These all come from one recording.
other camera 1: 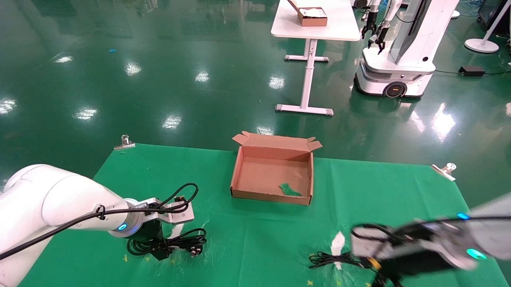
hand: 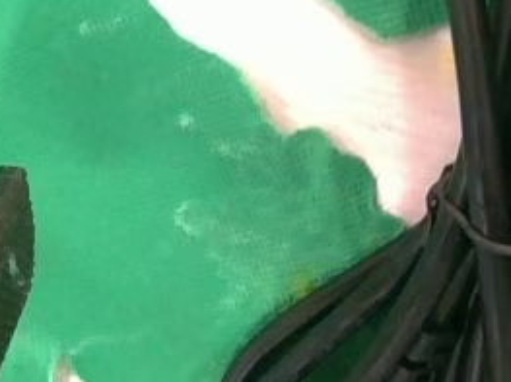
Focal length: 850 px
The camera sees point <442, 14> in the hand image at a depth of 15.4 cm.
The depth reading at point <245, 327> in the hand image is 19.7 cm.
